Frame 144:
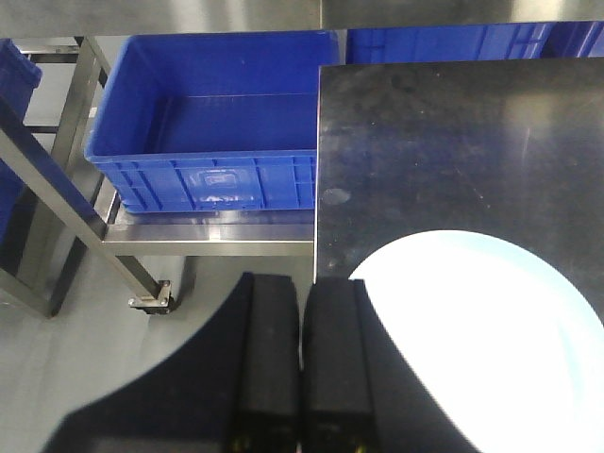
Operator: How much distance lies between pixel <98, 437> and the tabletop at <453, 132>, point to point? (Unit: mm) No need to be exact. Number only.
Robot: 427
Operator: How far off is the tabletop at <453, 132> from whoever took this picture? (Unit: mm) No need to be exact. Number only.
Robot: 436
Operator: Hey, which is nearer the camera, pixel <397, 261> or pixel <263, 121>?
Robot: pixel <397, 261>
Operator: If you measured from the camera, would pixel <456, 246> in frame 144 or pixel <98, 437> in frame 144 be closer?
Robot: pixel <98, 437> in frame 144
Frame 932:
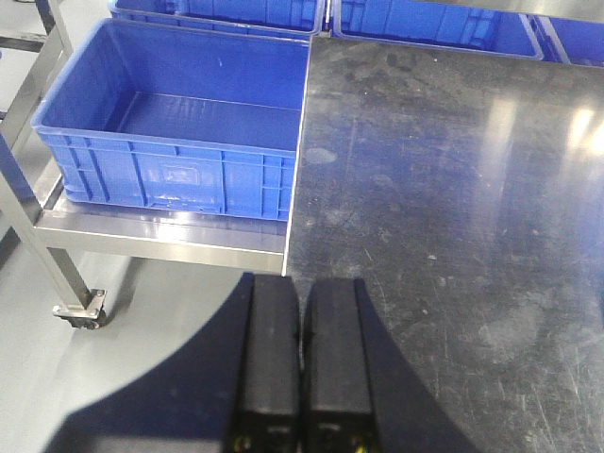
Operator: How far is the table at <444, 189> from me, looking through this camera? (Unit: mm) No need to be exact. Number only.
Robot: 345
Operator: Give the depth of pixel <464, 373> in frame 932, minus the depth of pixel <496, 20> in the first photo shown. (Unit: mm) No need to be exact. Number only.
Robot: -177
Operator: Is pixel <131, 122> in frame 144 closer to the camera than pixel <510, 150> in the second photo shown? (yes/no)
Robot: No.
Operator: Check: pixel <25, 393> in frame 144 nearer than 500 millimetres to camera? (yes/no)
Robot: No.
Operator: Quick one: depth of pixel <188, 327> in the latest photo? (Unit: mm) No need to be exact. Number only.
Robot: 1134
